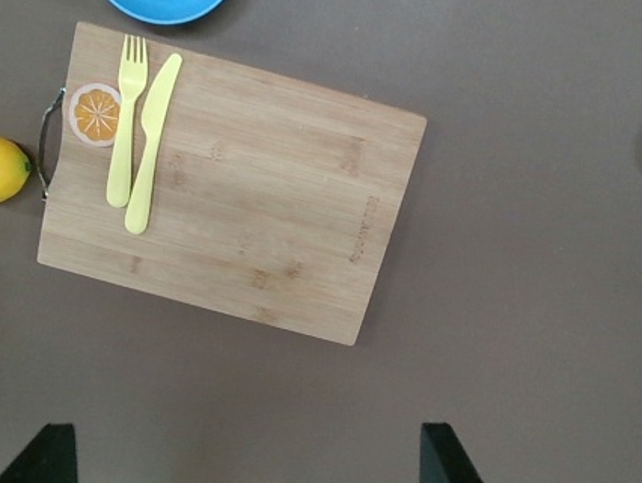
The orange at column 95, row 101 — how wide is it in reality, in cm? Approximately 4.7 cm.
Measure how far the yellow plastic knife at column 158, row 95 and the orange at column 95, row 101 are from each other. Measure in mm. Approximately 59 mm.
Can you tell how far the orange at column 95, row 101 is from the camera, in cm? Approximately 53.5 cm.
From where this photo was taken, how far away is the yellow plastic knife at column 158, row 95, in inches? Approximately 21.0 in.
